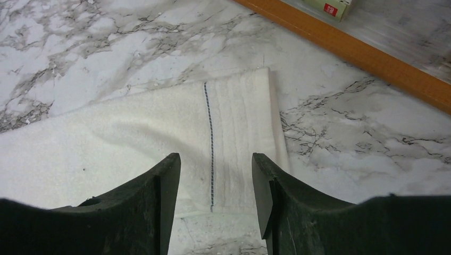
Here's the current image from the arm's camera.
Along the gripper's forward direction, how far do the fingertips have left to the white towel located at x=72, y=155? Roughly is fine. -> 0.10 meters
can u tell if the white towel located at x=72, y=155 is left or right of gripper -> Left
